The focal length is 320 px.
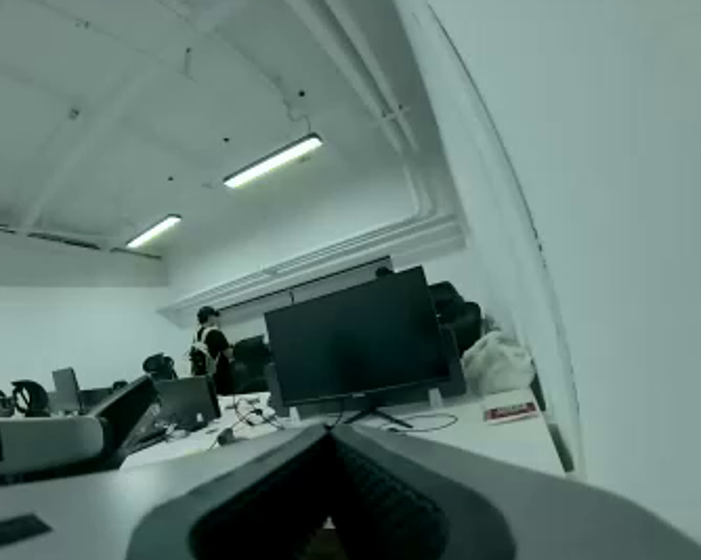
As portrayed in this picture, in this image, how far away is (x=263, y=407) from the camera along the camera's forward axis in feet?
4.764

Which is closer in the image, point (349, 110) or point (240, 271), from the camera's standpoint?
point (349, 110)

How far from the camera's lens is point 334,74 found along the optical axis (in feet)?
8.483

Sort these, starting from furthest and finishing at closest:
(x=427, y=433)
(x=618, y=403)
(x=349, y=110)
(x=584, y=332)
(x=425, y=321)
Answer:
(x=349, y=110) > (x=425, y=321) > (x=427, y=433) > (x=584, y=332) > (x=618, y=403)

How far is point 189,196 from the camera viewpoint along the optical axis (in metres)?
3.954

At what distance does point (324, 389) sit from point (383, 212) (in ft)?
9.518

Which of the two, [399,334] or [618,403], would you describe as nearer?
[618,403]

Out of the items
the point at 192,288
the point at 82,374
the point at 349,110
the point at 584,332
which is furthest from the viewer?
the point at 192,288

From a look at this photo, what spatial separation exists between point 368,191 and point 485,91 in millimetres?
3364

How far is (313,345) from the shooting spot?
1.051 metres

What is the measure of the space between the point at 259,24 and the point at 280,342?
2308mm

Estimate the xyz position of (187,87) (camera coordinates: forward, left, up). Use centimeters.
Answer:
(225.7, 139.4, 165.5)

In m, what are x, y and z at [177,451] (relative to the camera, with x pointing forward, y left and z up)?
(1.091, 0.681, -0.697)

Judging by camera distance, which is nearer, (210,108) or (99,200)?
(210,108)

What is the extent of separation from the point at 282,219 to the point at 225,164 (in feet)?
3.351

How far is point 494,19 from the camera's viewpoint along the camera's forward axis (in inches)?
9.13

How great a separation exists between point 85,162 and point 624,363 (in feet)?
13.558

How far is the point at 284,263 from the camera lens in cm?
402.4

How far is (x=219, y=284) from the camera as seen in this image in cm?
445.2

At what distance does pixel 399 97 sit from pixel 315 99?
0.840m

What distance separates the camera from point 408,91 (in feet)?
8.777

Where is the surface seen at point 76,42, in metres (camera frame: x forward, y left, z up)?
(1.436, 1.921, 1.651)

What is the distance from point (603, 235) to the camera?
20.3cm
